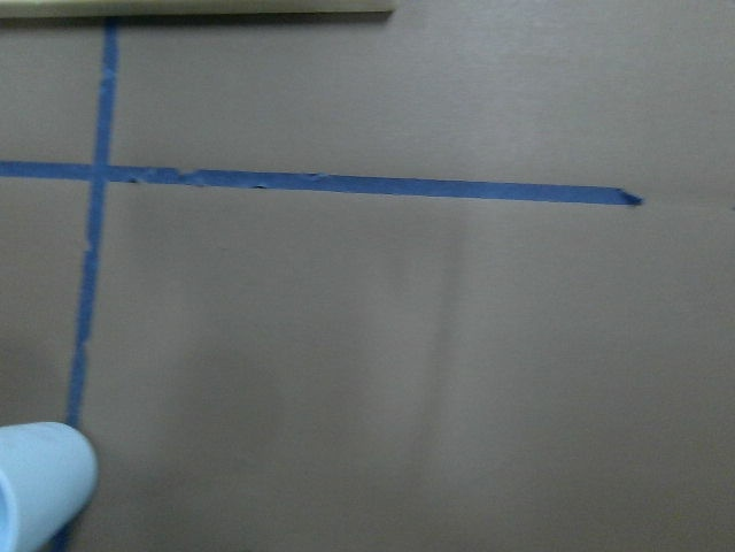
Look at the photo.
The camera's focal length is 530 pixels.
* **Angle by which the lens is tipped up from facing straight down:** 3°
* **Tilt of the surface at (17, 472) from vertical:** 9°
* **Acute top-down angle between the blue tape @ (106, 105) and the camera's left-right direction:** 86°
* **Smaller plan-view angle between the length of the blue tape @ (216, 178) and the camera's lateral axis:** 3°
